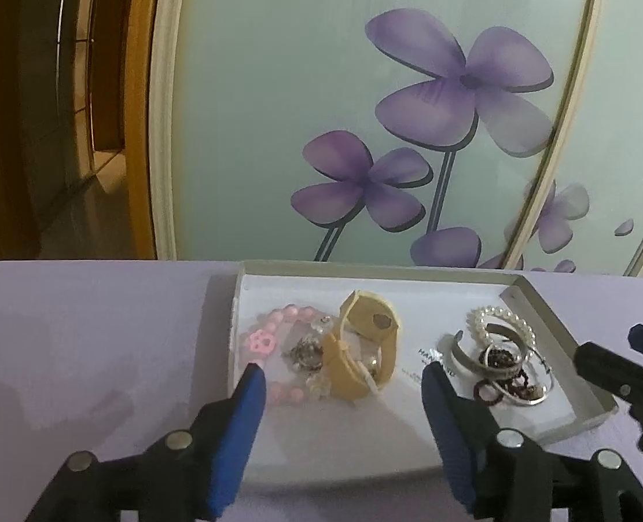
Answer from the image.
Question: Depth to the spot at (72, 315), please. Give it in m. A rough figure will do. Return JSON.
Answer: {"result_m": 0.24}

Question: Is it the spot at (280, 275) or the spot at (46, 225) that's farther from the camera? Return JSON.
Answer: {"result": "spot at (46, 225)"}

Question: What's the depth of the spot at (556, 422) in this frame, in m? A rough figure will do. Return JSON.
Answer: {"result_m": 0.22}

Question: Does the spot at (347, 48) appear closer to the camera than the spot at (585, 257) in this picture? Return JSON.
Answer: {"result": true}

